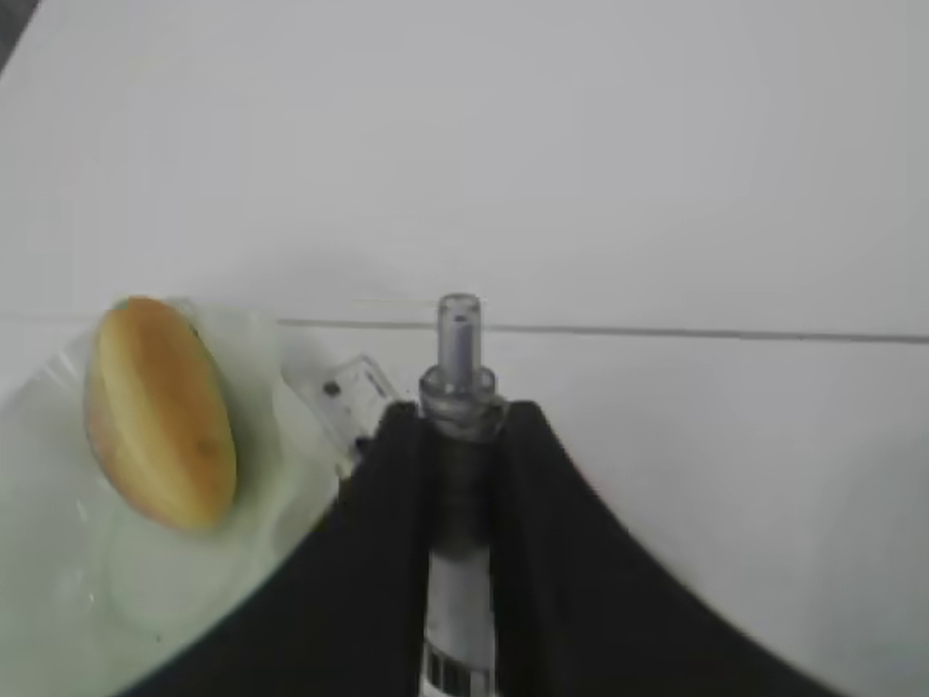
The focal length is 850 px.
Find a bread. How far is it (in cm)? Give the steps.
Pixel: (160, 412)
Edge pixels: (130, 297), (181, 528)
Apparent span = √((181 − 130)² + (528 − 297)²) = 237 px
Physical span ≈ 11.6 cm
Distance = focal length × physical span / apparent span = 850 × 11.6 / 237 = 41.6 cm
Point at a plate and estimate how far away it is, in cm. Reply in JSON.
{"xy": [11, 597], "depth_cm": 43.1}
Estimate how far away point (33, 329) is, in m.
0.581
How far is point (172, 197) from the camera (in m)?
0.595
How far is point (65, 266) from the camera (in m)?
0.603
